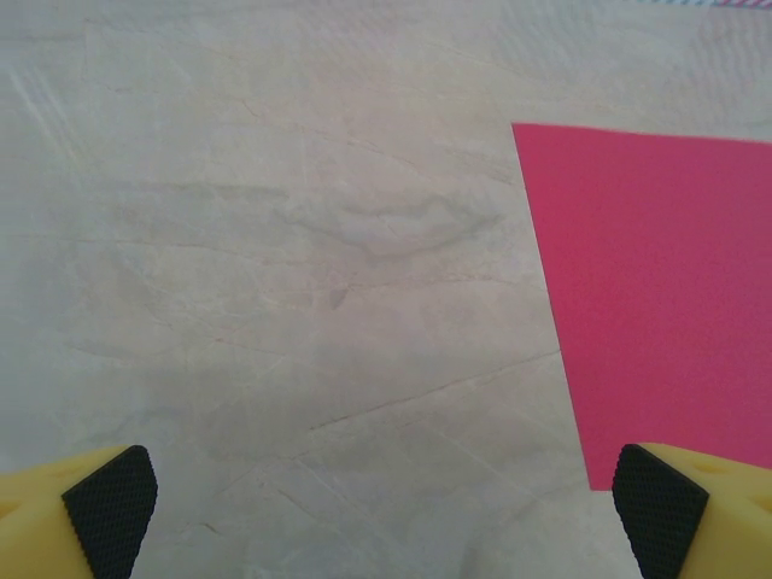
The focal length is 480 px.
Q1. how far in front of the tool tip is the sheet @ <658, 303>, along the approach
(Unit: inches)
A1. Approx. 4.1 in.

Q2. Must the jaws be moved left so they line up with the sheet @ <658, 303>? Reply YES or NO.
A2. NO.

